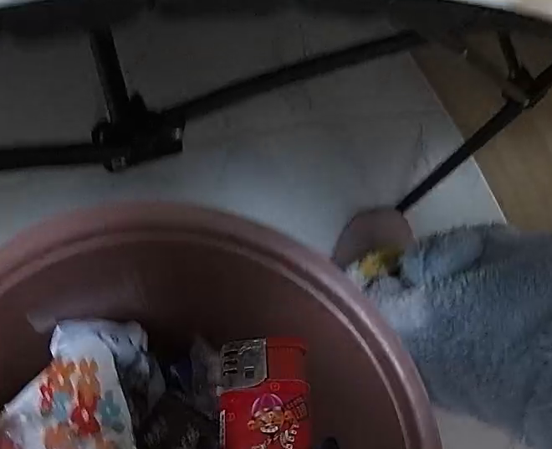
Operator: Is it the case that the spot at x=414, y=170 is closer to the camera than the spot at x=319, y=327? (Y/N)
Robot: N
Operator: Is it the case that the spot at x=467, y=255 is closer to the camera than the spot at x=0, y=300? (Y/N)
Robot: N
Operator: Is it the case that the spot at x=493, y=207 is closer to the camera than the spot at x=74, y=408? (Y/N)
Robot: N
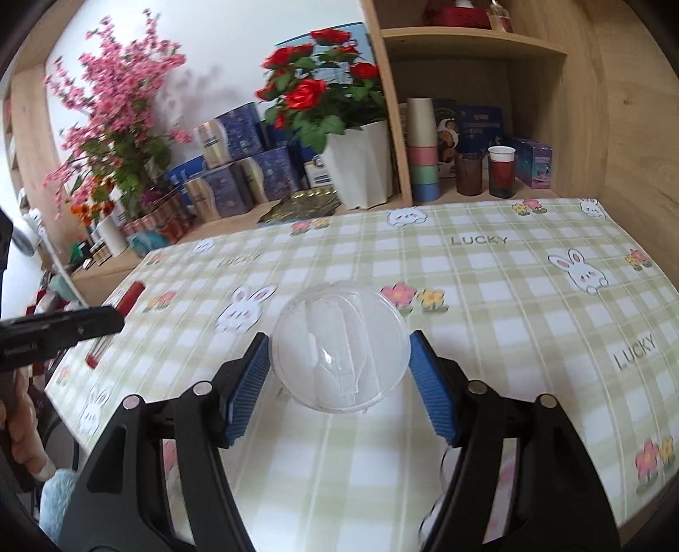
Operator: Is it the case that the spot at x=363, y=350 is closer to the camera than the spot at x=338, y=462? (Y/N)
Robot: Y
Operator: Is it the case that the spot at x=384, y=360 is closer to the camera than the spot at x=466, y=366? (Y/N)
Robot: Y
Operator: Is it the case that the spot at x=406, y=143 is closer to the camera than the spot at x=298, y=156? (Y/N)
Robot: Y
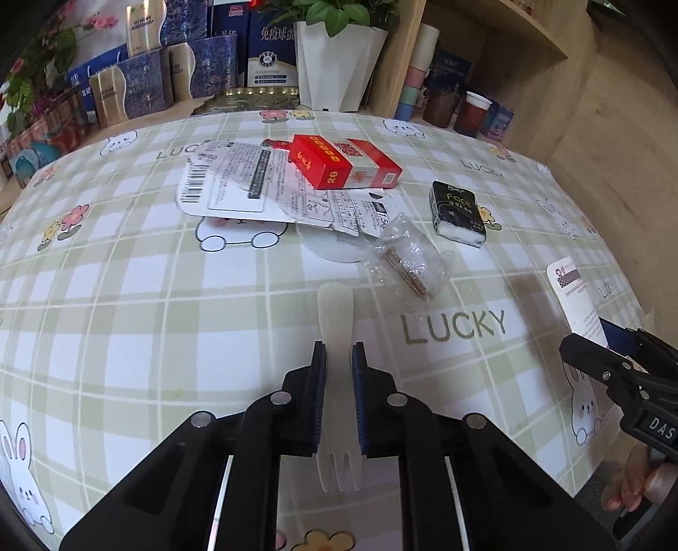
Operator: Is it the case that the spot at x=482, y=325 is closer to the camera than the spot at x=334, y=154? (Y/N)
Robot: Y
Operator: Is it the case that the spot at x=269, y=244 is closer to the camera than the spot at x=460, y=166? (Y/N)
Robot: Y
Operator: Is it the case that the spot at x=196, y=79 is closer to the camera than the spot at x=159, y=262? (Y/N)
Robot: N
